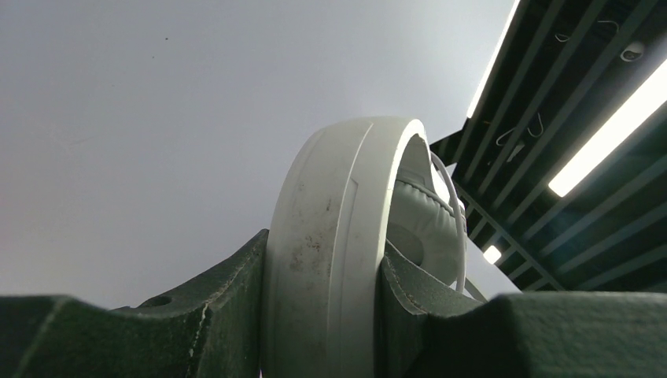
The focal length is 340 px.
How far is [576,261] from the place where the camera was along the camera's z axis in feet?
6.80

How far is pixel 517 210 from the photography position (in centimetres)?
226.5

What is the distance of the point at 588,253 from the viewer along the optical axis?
197.5 cm

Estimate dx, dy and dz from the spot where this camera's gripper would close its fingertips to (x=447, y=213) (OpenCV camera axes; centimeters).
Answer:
(7.6, -0.6, 6.0)

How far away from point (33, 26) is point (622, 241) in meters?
2.36

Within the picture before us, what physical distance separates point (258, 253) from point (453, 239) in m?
0.14

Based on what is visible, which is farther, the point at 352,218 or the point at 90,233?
the point at 90,233

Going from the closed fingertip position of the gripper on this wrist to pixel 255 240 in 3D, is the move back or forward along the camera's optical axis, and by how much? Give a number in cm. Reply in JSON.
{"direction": "back", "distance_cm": 2.5}

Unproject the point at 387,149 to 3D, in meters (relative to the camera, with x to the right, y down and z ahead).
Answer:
(0.018, -0.016, 0.122)

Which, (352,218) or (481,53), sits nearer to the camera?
(352,218)

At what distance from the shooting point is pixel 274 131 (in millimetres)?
682

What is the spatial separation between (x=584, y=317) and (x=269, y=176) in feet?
2.50

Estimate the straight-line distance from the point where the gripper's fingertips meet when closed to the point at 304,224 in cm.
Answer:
3.8

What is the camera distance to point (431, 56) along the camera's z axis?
782 mm

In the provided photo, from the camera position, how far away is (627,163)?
1548 mm

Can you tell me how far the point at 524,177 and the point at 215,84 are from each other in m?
2.05

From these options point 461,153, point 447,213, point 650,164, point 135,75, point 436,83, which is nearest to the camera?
point 447,213

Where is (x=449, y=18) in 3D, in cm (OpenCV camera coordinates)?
(24.1, -37.2, 72.2)

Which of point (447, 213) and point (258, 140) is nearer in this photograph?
point (447, 213)

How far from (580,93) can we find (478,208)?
1109 millimetres

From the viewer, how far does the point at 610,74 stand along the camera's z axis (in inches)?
55.26

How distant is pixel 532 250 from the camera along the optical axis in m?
2.30

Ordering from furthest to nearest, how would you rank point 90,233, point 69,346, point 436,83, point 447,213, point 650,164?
1. point 650,164
2. point 436,83
3. point 90,233
4. point 447,213
5. point 69,346

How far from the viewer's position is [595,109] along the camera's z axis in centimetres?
152.7

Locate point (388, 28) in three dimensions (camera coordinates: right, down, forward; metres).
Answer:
(0.100, -0.314, 0.649)

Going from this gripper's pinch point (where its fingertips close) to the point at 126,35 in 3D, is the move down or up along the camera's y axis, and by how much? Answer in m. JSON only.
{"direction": "up", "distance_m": 0.215}

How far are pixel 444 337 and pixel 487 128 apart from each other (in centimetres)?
230.6
